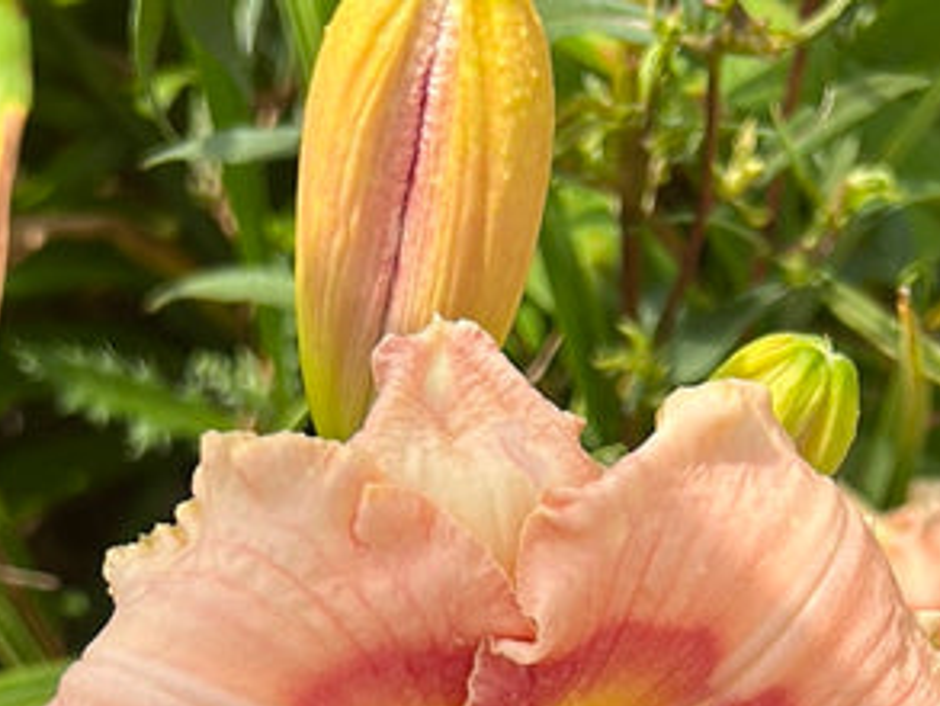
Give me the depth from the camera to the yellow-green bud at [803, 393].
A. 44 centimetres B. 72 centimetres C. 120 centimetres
A
